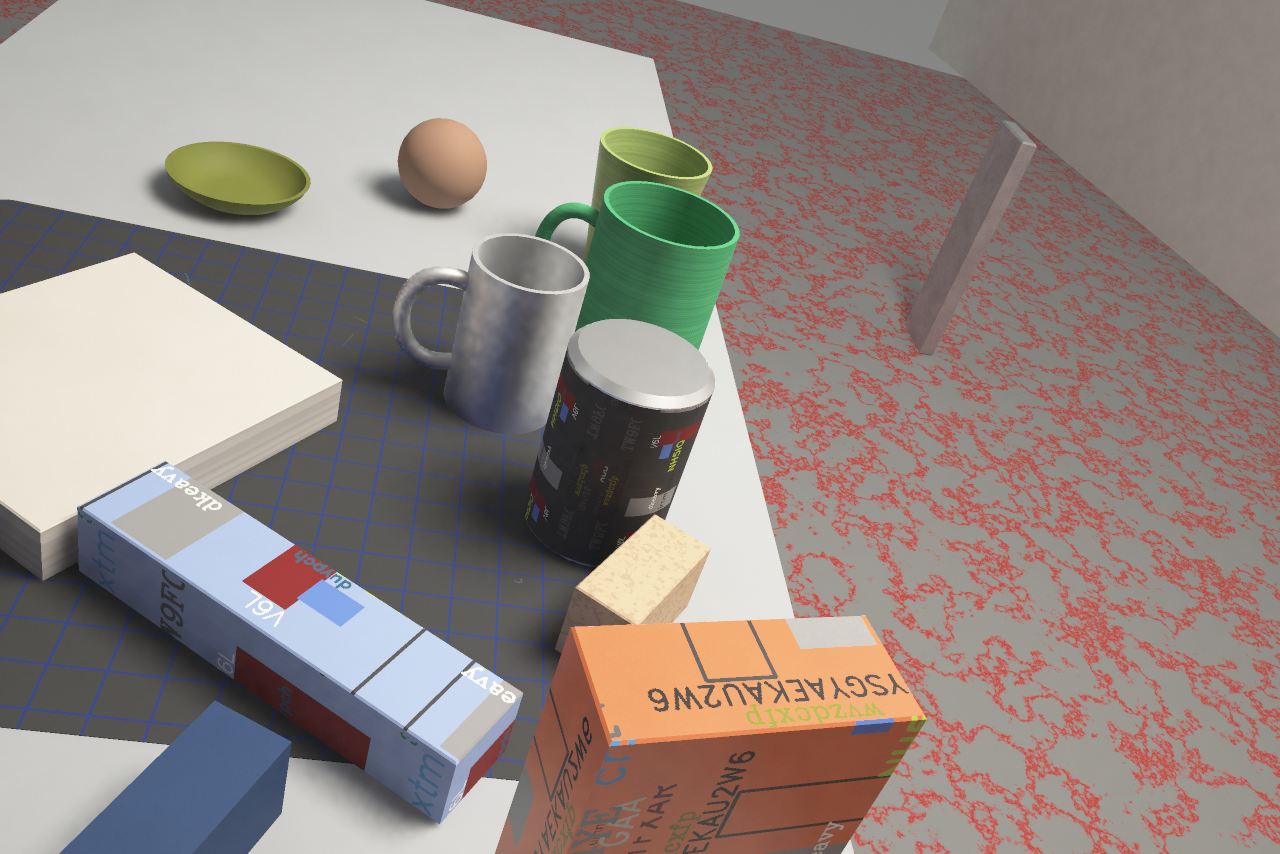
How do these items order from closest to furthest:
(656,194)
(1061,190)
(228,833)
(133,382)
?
(228,833) → (133,382) → (656,194) → (1061,190)

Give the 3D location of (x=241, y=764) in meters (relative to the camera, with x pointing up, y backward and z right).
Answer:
(-0.115, -0.371, -0.135)

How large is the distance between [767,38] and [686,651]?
474.7cm

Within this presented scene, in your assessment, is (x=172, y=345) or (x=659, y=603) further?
(x=172, y=345)

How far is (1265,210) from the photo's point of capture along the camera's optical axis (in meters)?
3.47

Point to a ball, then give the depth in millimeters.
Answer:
[442, 163], 797 millimeters

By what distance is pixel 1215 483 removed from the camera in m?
2.48

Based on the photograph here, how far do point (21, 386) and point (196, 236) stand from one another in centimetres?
23.0

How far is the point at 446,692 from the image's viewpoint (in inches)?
16.66

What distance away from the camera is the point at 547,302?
0.58m

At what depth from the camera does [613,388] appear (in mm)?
499

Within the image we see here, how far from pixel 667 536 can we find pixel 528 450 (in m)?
0.13

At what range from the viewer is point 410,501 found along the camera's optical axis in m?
0.56

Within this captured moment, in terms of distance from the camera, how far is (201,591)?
43.1cm

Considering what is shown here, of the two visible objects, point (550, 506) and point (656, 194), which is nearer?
point (550, 506)

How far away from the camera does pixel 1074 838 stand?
59.62 inches

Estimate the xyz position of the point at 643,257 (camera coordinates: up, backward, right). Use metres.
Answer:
(0.102, -0.656, 0.002)

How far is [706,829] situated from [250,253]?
0.55m
